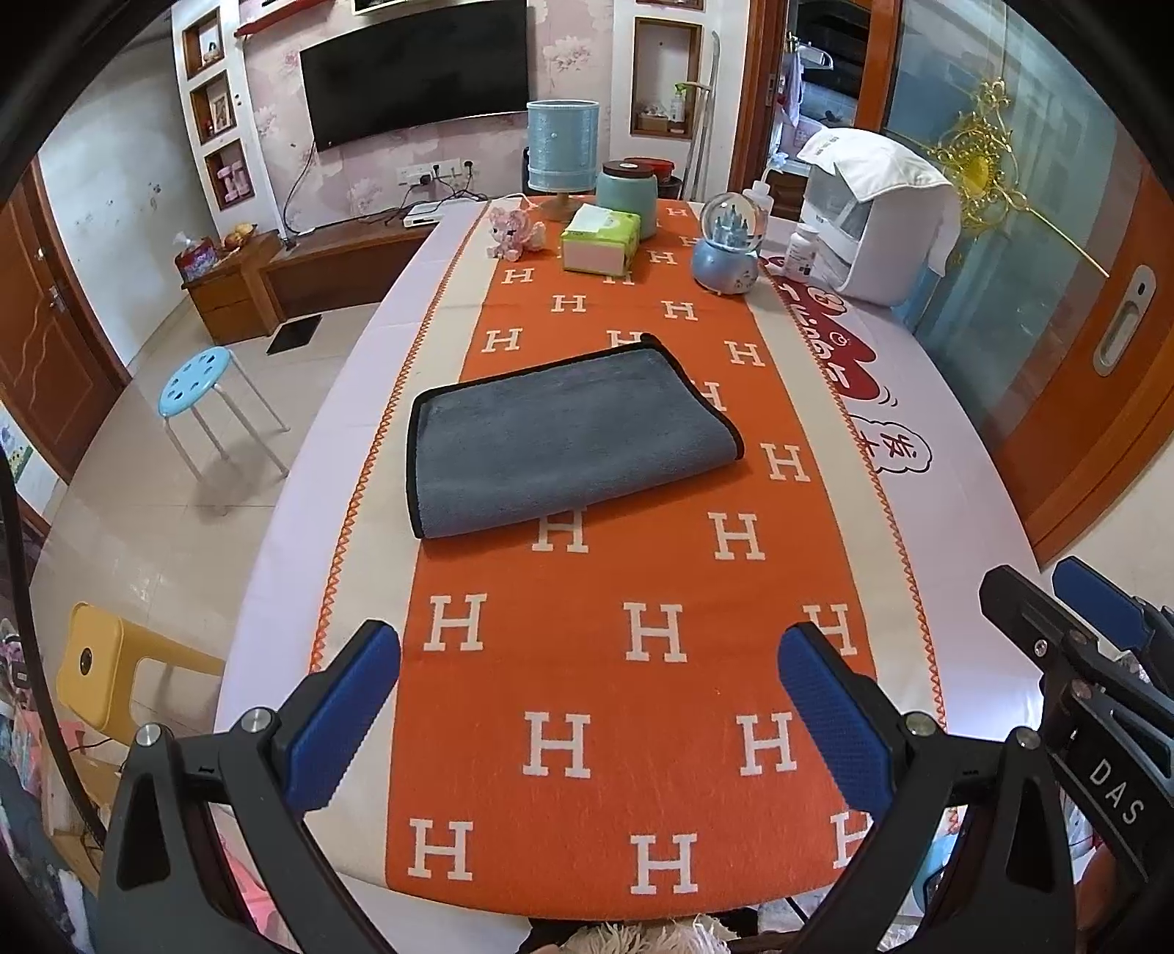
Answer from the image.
how long is the thing, the grey towel I make the grey towel about 29.7 cm.
what is distance of the snow globe to the camera 55.8 cm.
Identify whichever of the teal jar and the orange H-patterned runner lies farther from the camera. The teal jar is further away.
Give the depth of the grey towel relative to the camera. 42.4 cm.
